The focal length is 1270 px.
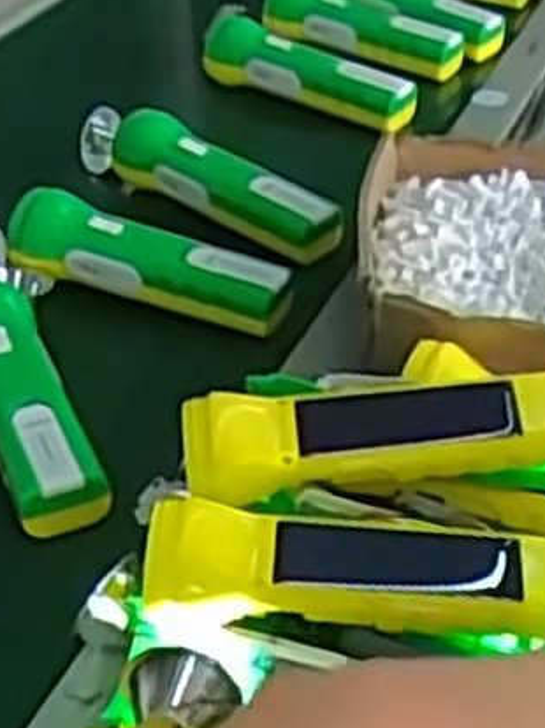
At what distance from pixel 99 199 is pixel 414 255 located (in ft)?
0.961

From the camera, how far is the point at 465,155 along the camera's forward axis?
0.775 m

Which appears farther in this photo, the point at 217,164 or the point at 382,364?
the point at 217,164

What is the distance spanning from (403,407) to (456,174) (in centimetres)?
27.4

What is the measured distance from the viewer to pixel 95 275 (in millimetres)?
750

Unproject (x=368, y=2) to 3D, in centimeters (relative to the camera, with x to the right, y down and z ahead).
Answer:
(8.0, -29.5, 105.7)

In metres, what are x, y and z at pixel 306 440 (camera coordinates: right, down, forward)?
(0.015, 0.032, 0.527)

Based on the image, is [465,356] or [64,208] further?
[64,208]

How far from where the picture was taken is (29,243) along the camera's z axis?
76.3cm

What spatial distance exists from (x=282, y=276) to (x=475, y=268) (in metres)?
0.108

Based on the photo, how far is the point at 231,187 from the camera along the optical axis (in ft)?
2.660

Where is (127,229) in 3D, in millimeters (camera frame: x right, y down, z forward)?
(-83, -77, 747)

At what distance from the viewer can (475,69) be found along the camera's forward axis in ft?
3.463

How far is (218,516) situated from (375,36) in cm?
65.7

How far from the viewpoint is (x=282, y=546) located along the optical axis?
476mm

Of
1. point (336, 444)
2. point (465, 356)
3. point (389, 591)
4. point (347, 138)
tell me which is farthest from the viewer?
point (347, 138)

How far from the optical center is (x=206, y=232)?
0.835 meters

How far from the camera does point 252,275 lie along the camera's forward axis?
0.723 meters

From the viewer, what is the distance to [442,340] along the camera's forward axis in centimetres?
62.2

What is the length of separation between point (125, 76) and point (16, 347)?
18.57 inches

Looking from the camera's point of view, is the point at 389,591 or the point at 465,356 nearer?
the point at 389,591

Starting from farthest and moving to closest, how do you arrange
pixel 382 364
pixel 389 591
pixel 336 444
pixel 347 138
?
pixel 347 138 → pixel 382 364 → pixel 336 444 → pixel 389 591

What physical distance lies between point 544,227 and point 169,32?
2.039 feet
